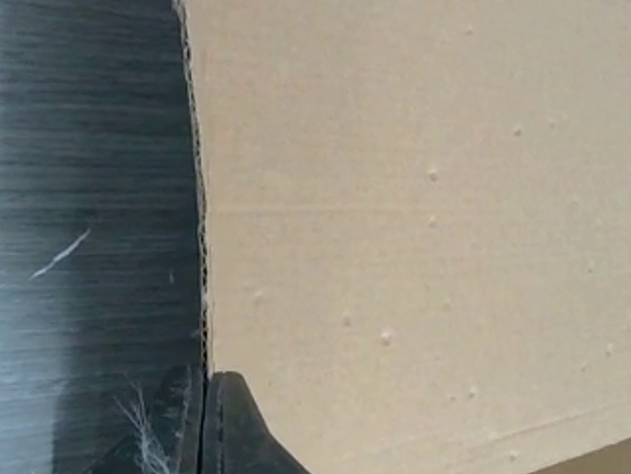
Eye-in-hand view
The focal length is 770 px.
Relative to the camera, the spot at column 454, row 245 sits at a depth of 282mm.
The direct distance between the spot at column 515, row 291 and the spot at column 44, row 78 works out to 185mm.
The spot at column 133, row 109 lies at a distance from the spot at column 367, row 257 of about 91mm.
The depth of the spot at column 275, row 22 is 240mm.
